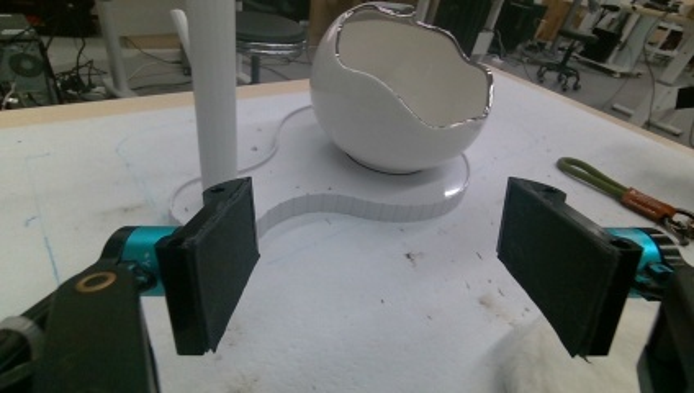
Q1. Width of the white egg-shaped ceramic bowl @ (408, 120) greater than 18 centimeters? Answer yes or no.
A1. no

